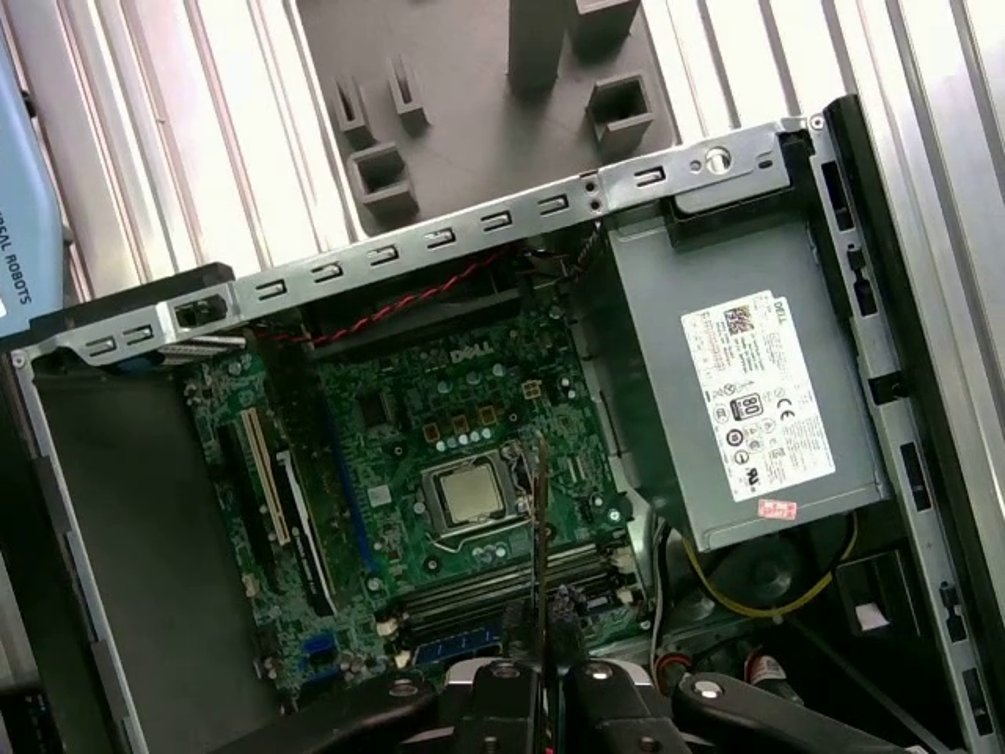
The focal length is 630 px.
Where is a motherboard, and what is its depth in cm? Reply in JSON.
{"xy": [374, 478], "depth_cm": 39.1}
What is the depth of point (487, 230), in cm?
23.3
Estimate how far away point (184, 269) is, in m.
0.402
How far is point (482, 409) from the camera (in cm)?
38.2
